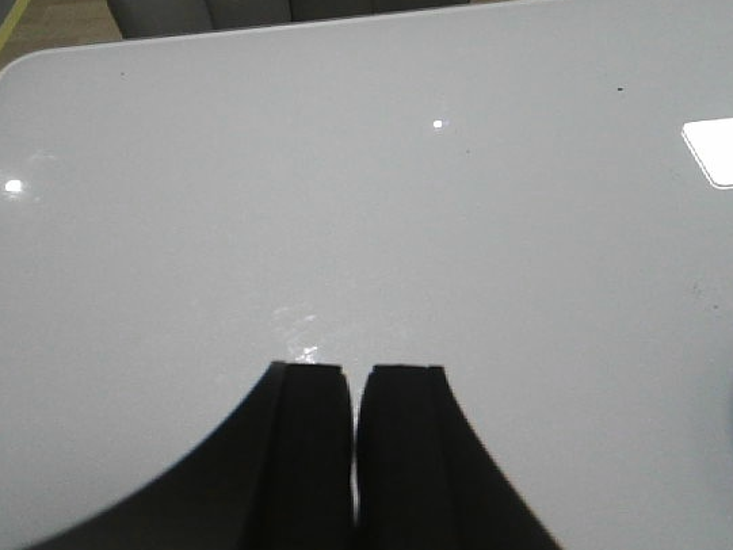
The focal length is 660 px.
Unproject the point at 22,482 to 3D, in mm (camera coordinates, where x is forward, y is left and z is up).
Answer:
(406, 208, -126)

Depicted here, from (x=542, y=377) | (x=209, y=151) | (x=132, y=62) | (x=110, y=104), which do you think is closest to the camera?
(x=542, y=377)

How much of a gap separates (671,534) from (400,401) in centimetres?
32.3

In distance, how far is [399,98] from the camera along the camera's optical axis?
637 millimetres

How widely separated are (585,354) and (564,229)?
0.11m

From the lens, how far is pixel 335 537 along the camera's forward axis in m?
0.07

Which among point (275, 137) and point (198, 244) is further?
point (275, 137)

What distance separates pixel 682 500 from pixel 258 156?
41.8 cm

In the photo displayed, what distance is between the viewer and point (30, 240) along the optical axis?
0.54 meters

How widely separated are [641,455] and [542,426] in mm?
56

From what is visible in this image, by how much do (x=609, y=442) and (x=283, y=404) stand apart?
0.34 meters

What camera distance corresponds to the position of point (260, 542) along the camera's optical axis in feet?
0.24

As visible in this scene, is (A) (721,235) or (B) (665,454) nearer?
(B) (665,454)

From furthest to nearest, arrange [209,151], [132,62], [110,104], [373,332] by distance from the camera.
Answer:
[132,62], [110,104], [209,151], [373,332]

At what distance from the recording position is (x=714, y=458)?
1.264ft

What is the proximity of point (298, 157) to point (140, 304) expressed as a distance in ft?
0.63

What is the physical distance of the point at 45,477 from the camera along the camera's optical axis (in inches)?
16.02

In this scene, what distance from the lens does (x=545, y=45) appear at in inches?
26.63

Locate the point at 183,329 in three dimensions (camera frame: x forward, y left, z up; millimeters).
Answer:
(472, 130, -39)

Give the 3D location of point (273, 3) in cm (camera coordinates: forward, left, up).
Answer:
(97.1, 13.8, 40.0)

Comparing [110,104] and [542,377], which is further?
[110,104]

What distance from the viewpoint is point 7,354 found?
18.50 inches

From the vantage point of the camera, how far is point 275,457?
8.8 centimetres
